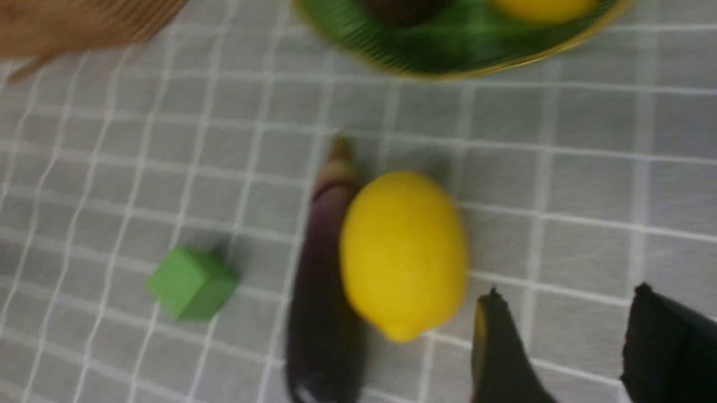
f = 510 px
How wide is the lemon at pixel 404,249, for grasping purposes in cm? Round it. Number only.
6

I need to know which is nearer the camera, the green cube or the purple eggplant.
purple eggplant

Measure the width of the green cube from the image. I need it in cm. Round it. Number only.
5

